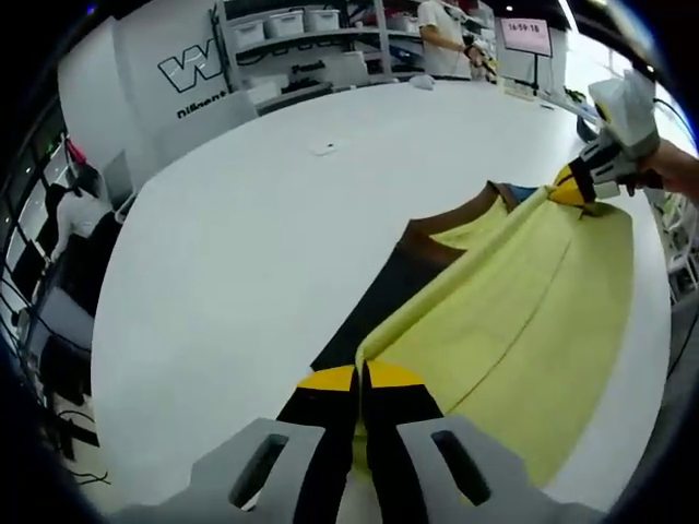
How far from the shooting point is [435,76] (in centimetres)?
105.5

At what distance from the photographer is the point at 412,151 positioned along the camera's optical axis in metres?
0.30

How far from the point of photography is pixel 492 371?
10.1cm

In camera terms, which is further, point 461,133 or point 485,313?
point 461,133

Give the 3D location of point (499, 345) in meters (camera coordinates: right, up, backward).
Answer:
(0.084, -0.049, -0.110)

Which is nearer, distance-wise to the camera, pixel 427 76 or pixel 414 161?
pixel 414 161

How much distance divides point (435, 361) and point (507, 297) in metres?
0.07

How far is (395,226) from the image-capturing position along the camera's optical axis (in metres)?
0.20

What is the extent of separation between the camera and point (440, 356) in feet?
0.38

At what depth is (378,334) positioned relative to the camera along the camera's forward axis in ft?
0.40

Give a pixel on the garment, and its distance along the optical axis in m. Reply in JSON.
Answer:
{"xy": [513, 328], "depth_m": 0.114}

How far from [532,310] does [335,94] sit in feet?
3.27

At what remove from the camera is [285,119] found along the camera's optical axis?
558 millimetres

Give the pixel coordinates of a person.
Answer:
(442, 33)

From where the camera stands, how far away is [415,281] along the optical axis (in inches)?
6.08

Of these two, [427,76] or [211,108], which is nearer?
[211,108]

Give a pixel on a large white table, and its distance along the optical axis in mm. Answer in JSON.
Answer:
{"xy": [240, 229], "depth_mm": 229}

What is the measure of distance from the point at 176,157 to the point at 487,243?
3.362 ft

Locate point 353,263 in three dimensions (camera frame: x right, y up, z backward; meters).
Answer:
(-0.001, -0.001, -0.178)

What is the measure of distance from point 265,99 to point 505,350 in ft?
6.72
